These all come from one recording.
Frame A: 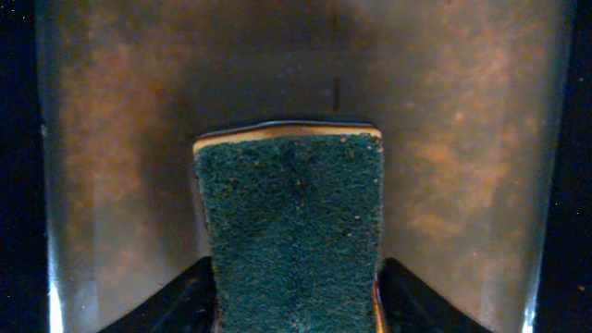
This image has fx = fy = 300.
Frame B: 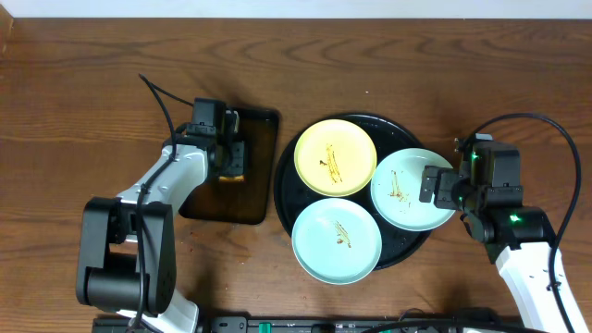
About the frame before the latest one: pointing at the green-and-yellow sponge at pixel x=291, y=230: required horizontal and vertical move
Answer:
Left by 0.1 cm and up by 2.2 cm.
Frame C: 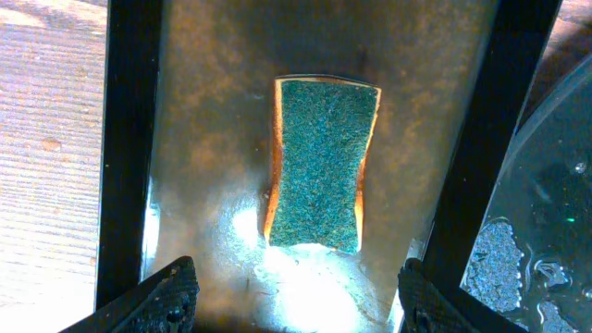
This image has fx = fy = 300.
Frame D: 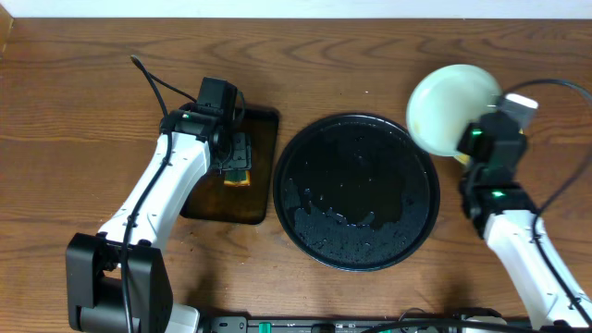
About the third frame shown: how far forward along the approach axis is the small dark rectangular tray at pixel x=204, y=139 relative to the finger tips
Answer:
About 9.3 cm.
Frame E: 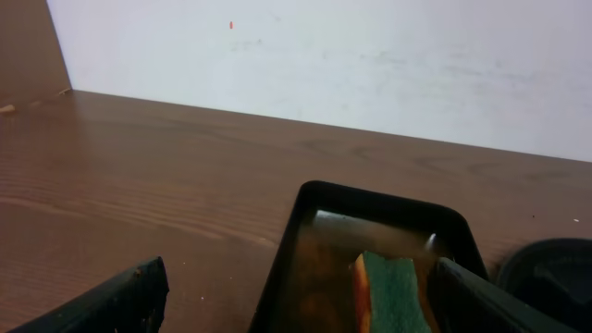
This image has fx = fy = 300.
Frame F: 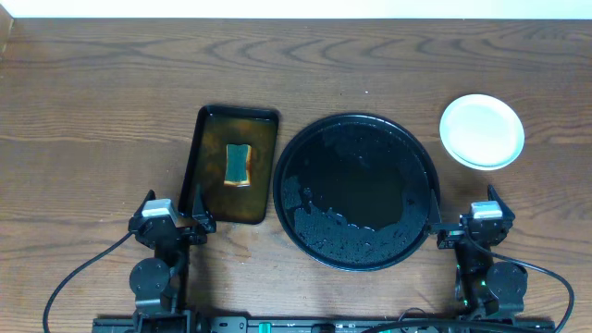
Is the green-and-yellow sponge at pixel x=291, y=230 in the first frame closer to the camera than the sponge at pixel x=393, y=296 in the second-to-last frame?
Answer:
Yes.
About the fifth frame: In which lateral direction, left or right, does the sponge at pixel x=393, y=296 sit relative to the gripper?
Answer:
Right.
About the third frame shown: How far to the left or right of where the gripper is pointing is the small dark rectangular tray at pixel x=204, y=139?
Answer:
Left by 5.4 cm.
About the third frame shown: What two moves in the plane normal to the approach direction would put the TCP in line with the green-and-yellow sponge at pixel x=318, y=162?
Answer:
Right by 1.1 cm and up by 0.9 cm.
